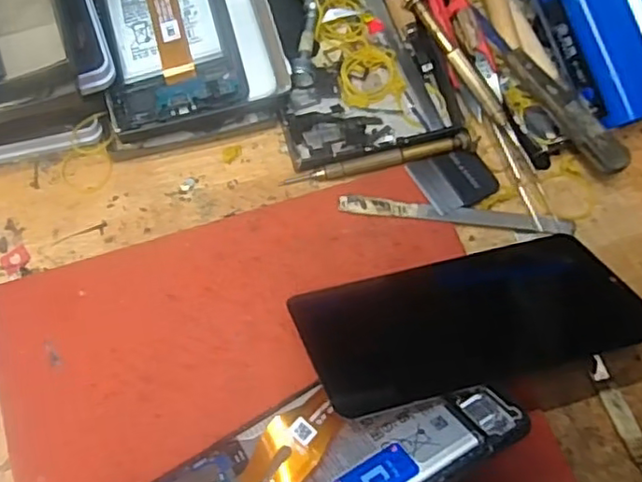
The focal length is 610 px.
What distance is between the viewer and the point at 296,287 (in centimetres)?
32.6

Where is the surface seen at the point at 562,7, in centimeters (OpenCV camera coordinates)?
(12.5, -12.6, 35.1)

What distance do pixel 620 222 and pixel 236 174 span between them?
8.40 inches

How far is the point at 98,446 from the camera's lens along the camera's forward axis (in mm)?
285

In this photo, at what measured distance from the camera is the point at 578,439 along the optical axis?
0.332 metres

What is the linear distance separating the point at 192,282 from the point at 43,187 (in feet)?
0.338

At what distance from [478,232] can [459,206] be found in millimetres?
18

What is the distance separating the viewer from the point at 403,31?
0.374 meters

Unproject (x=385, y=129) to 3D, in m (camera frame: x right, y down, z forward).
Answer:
(0.034, -0.065, 0.362)

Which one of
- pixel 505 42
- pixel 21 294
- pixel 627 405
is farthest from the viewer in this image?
pixel 505 42

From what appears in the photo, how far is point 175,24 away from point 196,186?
0.090 meters

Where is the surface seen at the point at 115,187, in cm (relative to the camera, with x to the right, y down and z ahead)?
(-11.8, -3.1, 33.1)

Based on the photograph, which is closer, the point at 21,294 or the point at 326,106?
the point at 21,294

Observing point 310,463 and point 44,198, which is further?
point 44,198

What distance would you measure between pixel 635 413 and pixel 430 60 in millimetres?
213

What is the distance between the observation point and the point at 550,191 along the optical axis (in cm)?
37.3

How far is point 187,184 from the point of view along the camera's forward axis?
338mm

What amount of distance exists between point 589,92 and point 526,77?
32 millimetres

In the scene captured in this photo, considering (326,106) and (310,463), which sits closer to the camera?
(310,463)

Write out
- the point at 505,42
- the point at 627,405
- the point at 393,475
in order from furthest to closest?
the point at 505,42
the point at 627,405
the point at 393,475

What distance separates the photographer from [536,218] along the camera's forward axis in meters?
0.362

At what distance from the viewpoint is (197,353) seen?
0.307 m

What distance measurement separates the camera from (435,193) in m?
0.353
